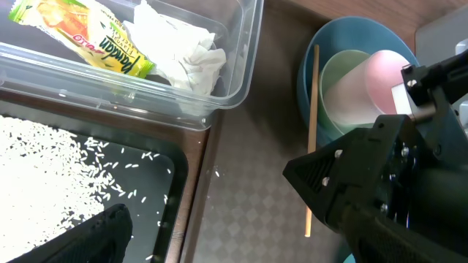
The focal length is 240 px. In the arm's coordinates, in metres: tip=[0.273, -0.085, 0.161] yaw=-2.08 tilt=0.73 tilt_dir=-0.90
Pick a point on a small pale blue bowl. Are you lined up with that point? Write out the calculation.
Small pale blue bowl: pixel (356, 33)
Spot straight below the gripper: (184, 194)
Offset right in the picture ≈ 0.220 m
Offset up in the picture ≈ 0.218 m
Picture right, in the arm's axes = (cos(yaw), sin(yaw)) = (cos(-2.08), sin(-2.08)) = (-0.487, -0.873)
Picture up, in the arm's axes = (-sin(yaw), cos(yaw)) = (0.873, -0.487)
Move = offset right × picture right + offset up × picture up = 0.220 × (-0.487, -0.873) + 0.218 × (0.873, -0.487) = (0.083, -0.298) m
New position = tip + move = (0.273, -0.085) + (0.083, -0.298) = (0.356, -0.383) m
Length of the move = √(0.083² + (-0.298)²) = 0.309 m
Lined up (within 0.02 m)? 0.309 ≥ 0.02, so no
